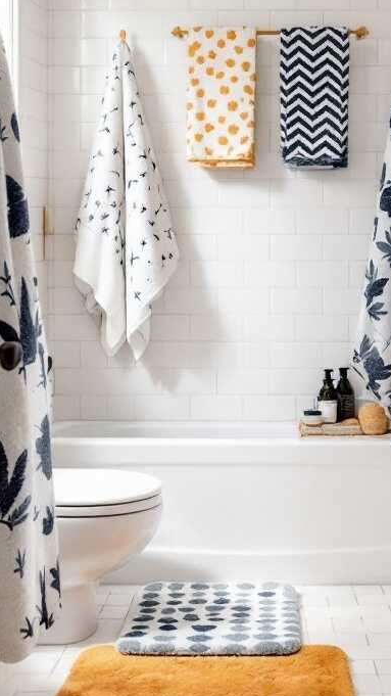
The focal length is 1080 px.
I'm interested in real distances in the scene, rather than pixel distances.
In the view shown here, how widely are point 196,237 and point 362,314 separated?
2.48ft

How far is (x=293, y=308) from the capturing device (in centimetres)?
435

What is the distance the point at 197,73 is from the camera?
4.23 metres

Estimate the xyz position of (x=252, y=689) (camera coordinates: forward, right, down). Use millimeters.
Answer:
(3013, 158, 940)

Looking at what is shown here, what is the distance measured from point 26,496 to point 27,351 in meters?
0.28

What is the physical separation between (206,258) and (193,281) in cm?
11

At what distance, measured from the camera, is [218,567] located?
4.03 metres

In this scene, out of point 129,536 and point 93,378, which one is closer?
point 129,536

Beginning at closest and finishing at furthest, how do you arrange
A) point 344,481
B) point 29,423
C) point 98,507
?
point 29,423 < point 98,507 < point 344,481

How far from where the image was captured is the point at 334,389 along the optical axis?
4.25 metres

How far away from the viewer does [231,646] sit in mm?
3326

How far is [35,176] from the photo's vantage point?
4209mm

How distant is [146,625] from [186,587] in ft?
1.45

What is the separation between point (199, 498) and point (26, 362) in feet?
6.56

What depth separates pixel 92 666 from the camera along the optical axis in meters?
3.20

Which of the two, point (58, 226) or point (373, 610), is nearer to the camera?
point (373, 610)

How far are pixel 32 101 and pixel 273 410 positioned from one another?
1.55m

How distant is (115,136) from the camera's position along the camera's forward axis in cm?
428

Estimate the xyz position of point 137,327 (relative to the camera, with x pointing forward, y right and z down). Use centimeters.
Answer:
(426, -23, -8)

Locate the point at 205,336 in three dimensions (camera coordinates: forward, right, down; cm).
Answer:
(439, 4, -5)

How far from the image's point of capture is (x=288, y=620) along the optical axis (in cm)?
355

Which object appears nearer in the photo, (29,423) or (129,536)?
(29,423)

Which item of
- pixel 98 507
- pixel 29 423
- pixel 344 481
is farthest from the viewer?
pixel 344 481
